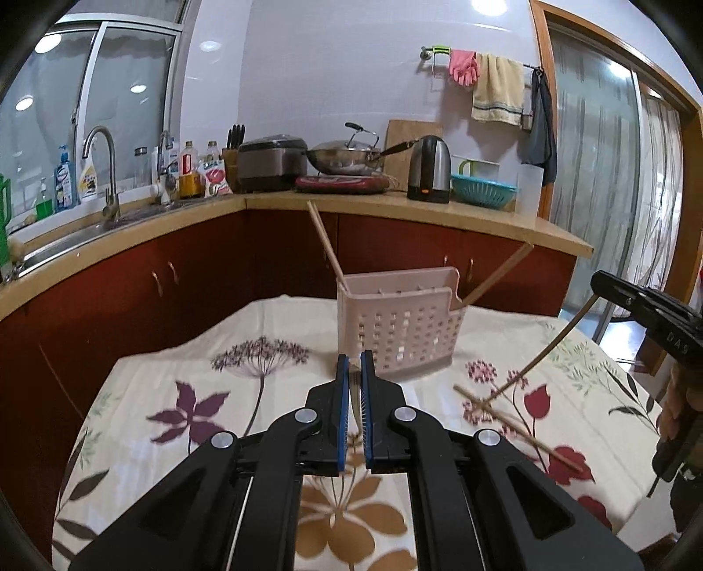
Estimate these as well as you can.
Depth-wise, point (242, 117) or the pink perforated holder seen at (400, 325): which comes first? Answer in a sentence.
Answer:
In this photo, of point (242, 117) and the pink perforated holder seen at (400, 325), the one closer to the camera is the pink perforated holder seen at (400, 325).
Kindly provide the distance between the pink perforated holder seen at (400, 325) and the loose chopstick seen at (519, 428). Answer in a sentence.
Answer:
Taking depth into account, the pink perforated holder seen at (400, 325) and the loose chopstick seen at (519, 428) are 22.5 centimeters apart.
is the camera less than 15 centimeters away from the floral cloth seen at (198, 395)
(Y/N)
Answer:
N.
